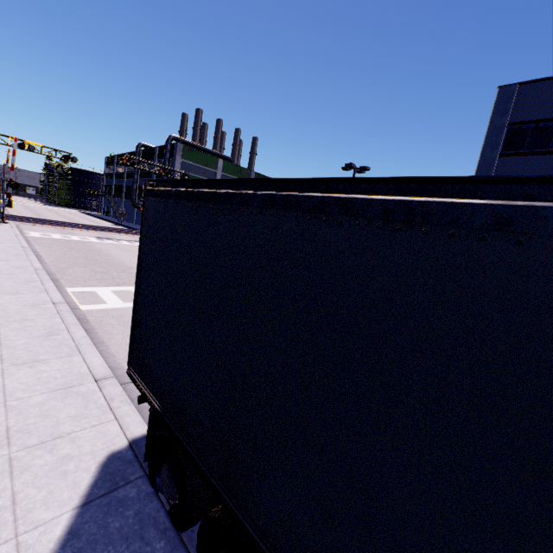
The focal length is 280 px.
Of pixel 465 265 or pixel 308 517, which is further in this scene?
pixel 308 517

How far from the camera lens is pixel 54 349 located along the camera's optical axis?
6199 millimetres

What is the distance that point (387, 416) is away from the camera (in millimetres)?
1485

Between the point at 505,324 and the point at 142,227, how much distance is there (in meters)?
3.97

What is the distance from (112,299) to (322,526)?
11379mm

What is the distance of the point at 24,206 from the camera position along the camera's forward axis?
55031 mm

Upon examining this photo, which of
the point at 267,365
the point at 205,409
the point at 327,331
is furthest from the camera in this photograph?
the point at 205,409

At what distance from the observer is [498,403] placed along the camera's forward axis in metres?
1.16

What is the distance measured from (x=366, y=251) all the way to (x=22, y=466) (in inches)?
192

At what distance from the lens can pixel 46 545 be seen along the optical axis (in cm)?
274

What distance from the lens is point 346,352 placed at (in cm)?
166

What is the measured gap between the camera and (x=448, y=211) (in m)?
1.29

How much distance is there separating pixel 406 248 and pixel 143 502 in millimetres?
4087

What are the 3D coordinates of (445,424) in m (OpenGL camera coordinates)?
(0.79, -0.70, -1.30)

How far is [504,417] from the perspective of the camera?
115cm

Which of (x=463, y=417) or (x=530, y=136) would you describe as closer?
(x=463, y=417)

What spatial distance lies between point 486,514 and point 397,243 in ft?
4.13

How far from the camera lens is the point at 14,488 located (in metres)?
3.20

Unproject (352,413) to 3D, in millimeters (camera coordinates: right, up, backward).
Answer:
(449, -804, -1624)

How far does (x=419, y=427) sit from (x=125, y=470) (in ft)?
13.1

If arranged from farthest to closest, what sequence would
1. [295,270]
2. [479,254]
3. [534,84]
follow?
[534,84] → [295,270] → [479,254]

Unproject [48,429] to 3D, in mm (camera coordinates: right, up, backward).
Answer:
(-3355, -2260, -4074)

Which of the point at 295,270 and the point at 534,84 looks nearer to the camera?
the point at 295,270
